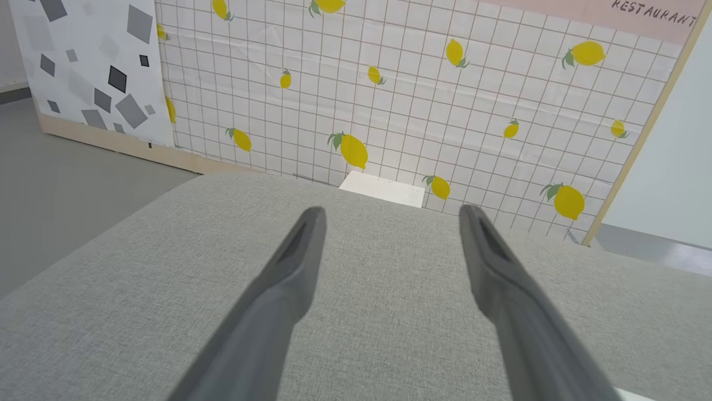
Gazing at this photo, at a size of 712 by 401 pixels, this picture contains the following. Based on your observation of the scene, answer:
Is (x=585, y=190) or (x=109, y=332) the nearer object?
(x=109, y=332)

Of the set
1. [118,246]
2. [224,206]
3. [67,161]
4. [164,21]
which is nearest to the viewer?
[118,246]

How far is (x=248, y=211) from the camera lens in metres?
0.38

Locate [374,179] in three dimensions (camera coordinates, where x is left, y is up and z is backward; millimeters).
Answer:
(-50, 59, -928)

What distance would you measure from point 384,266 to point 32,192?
1.09 metres

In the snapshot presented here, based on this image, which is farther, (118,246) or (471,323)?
(118,246)

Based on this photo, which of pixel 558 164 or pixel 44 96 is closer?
pixel 558 164

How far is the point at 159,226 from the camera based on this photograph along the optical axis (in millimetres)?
348

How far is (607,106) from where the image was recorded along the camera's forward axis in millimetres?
709

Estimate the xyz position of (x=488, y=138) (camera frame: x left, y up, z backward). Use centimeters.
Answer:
(-32.2, 15.4, -81.3)

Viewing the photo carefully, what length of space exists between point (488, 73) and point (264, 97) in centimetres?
56.9

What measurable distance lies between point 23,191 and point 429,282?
1.15 meters

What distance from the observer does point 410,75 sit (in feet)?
2.61

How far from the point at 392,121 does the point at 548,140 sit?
1.236ft

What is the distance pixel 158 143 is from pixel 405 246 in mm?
1003

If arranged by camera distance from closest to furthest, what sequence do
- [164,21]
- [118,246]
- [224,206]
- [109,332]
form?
[109,332], [118,246], [224,206], [164,21]

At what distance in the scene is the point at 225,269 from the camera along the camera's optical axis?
0.30 m

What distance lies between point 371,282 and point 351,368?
3.22 inches

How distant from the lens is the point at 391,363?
23.2cm

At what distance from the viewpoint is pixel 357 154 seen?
3.033ft

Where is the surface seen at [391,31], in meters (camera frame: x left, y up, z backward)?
(-0.079, 0.385, -0.760)

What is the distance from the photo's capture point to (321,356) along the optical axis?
23.4 cm

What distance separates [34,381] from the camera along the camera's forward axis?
205mm
